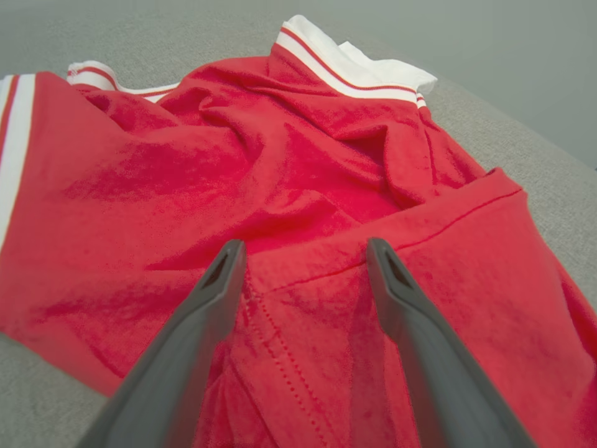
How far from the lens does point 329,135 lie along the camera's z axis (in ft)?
0.571

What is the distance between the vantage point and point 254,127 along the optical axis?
16.0cm

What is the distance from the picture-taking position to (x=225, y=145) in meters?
0.158

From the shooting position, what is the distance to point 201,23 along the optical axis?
0.894 feet

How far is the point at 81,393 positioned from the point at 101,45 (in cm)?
25.0

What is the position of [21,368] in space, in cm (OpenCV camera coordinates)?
(-10.7, 5.6, 11.1)

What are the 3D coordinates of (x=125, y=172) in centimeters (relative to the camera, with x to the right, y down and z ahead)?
(-8.2, -2.4, 14.1)

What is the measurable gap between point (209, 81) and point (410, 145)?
0.419 ft

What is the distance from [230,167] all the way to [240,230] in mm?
39

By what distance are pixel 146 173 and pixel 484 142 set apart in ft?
0.701

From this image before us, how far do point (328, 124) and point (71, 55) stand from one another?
0.205 metres

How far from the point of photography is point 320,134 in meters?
0.173

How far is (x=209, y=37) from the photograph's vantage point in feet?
0.845

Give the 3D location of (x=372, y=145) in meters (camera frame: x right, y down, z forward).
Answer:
(0.042, -0.044, 0.172)

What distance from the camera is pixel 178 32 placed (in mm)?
258

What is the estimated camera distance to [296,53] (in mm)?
191

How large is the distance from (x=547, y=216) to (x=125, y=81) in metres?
0.280

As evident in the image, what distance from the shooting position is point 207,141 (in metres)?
0.155
